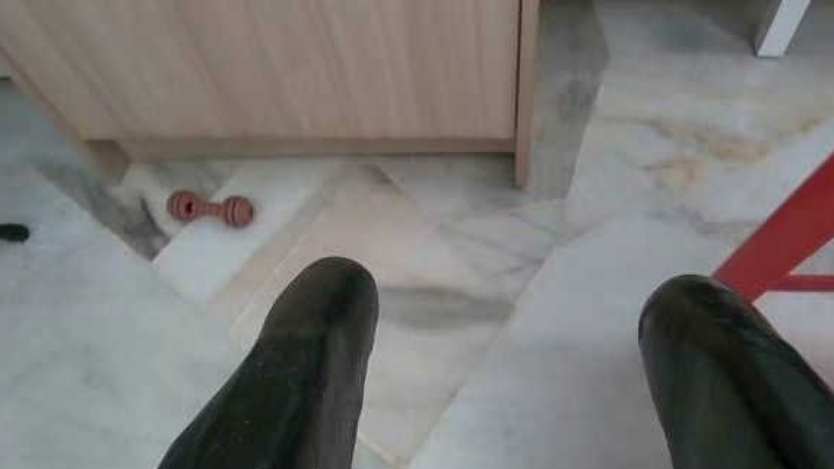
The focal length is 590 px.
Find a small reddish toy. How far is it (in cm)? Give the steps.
Pixel: (186, 206)
Edges: (167, 205), (252, 212)
Size in pixels = sqrt((252 - 167)^2 + (212 - 205)^2) = 85 px
Physical size: about 11.9 cm
Depth = focal length * physical size / size in pixels = 590 * 11.9 / 85 = 82.6 cm
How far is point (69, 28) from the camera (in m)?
0.620
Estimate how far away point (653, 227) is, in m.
0.771
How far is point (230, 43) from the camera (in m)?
0.626
